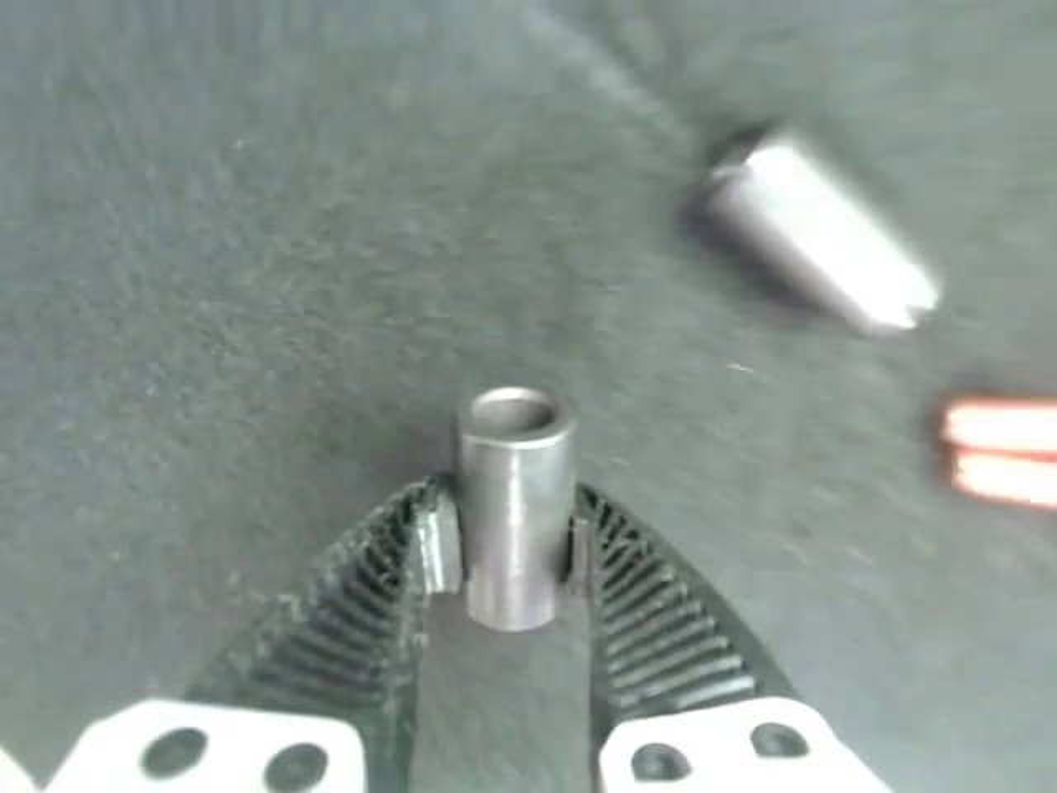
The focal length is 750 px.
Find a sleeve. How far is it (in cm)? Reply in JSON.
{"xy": [514, 471], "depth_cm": 11.5}
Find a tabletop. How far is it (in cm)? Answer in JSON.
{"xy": [250, 246], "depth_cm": 14.6}
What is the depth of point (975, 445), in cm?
14.9
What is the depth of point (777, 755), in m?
0.08
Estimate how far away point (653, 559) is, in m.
0.11
